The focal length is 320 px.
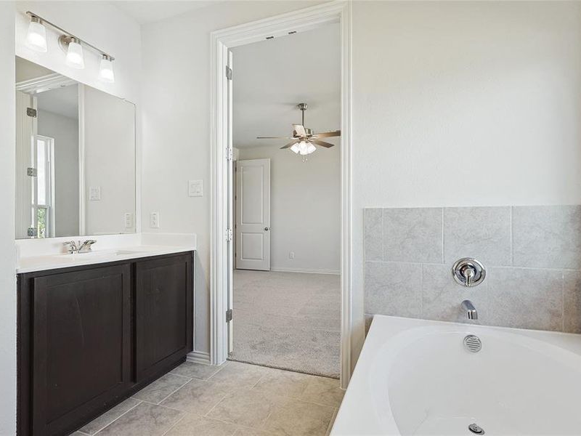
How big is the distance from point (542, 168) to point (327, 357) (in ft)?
5.90

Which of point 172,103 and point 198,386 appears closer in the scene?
point 198,386

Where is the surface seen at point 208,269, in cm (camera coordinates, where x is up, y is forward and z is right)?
(-37, 233, -60)

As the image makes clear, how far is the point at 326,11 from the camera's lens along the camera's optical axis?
195 centimetres

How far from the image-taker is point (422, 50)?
177cm

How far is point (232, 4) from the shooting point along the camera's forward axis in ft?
7.30

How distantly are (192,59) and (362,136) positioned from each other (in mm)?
1416

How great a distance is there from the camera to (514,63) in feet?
5.32

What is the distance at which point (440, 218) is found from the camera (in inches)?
68.5

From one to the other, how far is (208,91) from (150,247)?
1.21 m

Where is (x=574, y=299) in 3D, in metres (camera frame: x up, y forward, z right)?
(-0.39, 1.55, 1.36)

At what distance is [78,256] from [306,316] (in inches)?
90.8

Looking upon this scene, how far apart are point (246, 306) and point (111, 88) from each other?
2.63 meters

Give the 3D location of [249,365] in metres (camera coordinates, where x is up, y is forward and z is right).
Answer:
(-1.05, 2.27, -0.29)

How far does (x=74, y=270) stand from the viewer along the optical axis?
1.52 m

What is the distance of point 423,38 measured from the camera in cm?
177

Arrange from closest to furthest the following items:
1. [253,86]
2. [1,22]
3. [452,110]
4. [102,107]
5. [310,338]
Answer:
1. [1,22]
2. [452,110]
3. [102,107]
4. [310,338]
5. [253,86]

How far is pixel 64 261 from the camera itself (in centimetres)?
153

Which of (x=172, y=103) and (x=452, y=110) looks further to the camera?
(x=172, y=103)

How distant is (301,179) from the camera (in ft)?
20.4

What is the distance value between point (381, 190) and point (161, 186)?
163 cm

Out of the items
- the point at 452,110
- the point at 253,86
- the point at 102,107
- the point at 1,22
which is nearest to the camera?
the point at 1,22

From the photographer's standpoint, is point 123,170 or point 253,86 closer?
point 123,170
